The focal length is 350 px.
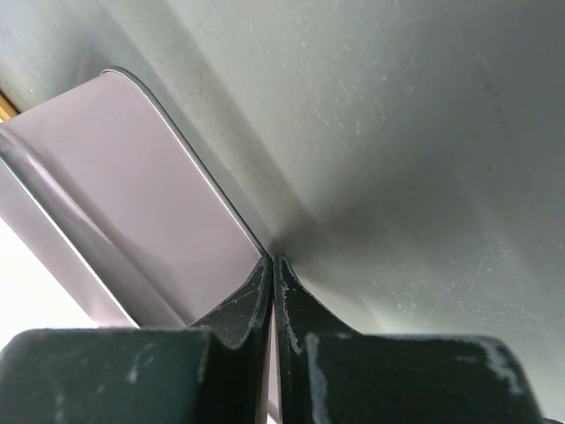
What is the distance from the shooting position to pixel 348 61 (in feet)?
0.228

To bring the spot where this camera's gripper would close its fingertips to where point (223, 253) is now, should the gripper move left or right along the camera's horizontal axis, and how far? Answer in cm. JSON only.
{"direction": "left", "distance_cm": 1.8}

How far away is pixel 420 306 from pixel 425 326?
0.010 meters

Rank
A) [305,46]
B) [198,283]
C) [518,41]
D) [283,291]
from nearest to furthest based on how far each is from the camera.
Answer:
[518,41] → [305,46] → [283,291] → [198,283]

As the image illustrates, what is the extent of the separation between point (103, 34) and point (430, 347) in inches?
5.26

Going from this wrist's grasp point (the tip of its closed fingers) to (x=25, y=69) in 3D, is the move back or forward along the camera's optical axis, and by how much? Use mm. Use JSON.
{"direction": "forward", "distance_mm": 36}

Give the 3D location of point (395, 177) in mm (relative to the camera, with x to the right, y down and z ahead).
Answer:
(27, -9, 81)

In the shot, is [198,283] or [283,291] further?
[198,283]

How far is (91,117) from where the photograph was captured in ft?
0.354

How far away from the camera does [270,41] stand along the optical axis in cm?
7.7

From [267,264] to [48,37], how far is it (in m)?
0.133

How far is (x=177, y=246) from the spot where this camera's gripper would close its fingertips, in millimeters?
46

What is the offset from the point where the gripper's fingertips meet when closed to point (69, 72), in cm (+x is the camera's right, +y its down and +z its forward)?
(-9.1, -8.3, 0.2)

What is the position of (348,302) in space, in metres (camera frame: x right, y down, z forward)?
(0.025, 0.034, 0.132)

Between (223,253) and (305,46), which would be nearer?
(305,46)

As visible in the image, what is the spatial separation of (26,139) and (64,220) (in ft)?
0.083

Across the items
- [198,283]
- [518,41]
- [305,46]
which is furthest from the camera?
[198,283]

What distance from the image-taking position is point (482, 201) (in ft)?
0.234

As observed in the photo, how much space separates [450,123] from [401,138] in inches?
0.43

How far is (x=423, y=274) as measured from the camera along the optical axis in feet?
0.316

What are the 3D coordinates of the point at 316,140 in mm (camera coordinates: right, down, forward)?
(9, -19, 88)

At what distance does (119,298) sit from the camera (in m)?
0.103

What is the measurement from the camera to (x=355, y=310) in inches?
5.24

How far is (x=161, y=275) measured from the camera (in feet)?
0.367

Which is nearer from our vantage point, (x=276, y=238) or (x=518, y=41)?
(x=518, y=41)

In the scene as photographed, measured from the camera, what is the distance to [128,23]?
10.4 cm
